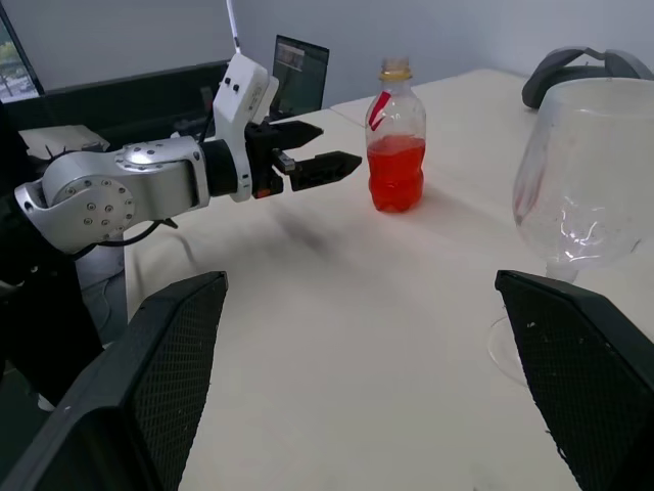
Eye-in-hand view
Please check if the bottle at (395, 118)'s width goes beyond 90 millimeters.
no

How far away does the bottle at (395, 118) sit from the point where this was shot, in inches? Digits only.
15.9

